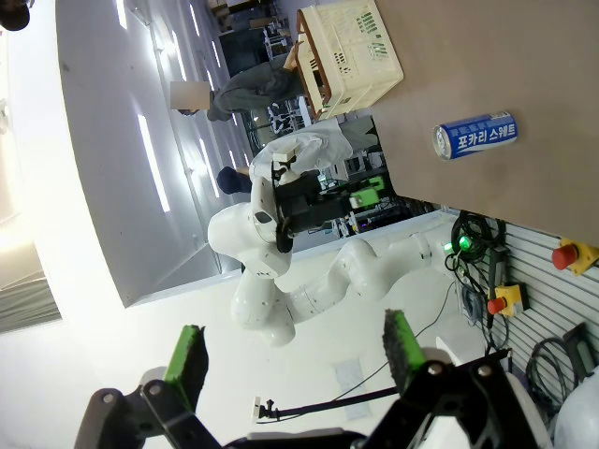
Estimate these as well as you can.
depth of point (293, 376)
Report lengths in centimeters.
I'd say 200.7 centimeters.

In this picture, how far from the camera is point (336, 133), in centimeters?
205.2 centimeters from the camera.

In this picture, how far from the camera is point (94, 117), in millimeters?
2354 millimeters, roughly.

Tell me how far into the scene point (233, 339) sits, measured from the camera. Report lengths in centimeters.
That's 203.3 centimeters.

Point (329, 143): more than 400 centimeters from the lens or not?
No

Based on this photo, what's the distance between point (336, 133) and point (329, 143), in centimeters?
About 9.1 centimeters, straight-line.

